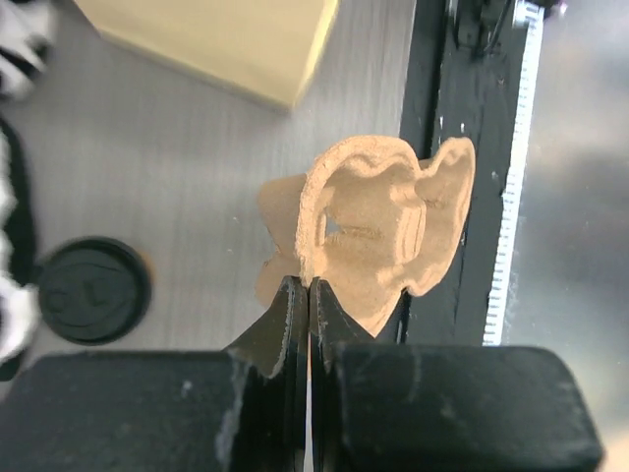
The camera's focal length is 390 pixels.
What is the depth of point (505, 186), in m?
0.476
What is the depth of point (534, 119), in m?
0.483
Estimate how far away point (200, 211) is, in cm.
41.1
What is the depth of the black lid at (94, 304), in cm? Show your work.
Actual size ≈ 8.5 cm
Endpoints: (94, 237), (94, 344)
Apparent size = 344 - 237 = 107 px
Distance = focal length · actual size / apparent size = 390 · 8.5 / 107 = 31.0 cm
